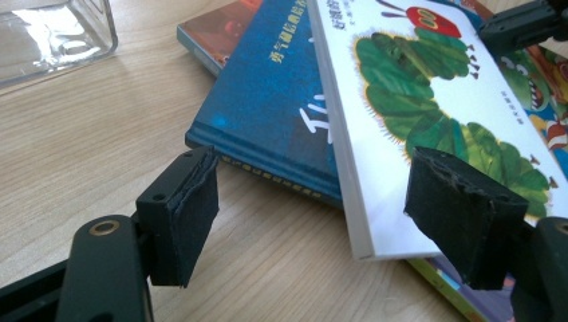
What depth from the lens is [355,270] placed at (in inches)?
5.83

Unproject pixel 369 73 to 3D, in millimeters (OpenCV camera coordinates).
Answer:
(47, -49, 160)

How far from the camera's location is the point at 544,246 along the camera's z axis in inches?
2.27

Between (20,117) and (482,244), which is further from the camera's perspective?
(20,117)

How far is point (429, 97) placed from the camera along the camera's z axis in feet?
0.54

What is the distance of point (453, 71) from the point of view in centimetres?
18.3

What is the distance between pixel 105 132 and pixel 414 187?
5.65 inches

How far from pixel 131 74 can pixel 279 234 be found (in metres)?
0.12

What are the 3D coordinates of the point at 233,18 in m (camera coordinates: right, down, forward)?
(-0.031, -0.087, 0.177)

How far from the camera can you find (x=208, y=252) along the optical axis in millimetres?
133

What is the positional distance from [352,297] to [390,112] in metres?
0.10

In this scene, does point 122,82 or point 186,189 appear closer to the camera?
point 186,189

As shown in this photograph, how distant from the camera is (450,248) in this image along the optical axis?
7.8 cm

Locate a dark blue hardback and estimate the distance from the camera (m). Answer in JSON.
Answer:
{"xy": [275, 114], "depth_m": 0.142}

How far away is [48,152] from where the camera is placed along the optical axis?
13.4 centimetres

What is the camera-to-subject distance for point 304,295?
136 millimetres

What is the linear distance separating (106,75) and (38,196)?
7.2cm

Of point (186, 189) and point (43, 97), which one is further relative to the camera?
point (43, 97)
